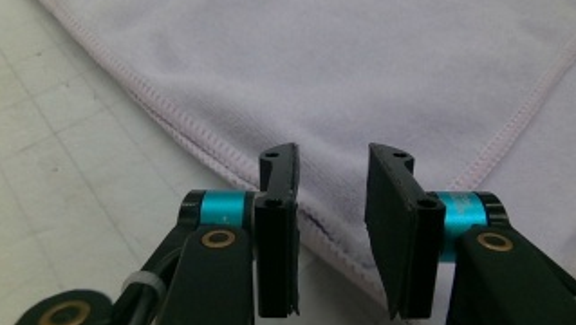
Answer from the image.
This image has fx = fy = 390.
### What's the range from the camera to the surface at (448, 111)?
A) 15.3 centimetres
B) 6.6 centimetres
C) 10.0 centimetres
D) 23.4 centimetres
A) 15.3 centimetres

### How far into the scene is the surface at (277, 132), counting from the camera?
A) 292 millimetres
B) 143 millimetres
B) 143 millimetres

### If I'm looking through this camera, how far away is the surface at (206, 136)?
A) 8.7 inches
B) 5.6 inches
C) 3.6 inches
B) 5.6 inches

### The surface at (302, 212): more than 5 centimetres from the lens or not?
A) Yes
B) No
A) Yes

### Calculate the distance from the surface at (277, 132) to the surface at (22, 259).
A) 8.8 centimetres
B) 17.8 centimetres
A) 8.8 centimetres

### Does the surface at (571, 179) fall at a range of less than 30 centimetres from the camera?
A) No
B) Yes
B) Yes

